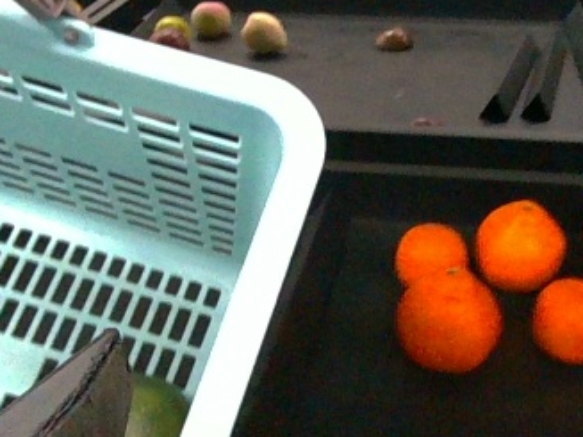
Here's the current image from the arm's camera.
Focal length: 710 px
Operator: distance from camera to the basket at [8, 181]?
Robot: 17.9 inches
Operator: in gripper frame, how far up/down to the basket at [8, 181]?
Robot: 6.1 inches down
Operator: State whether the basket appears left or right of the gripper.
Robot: left
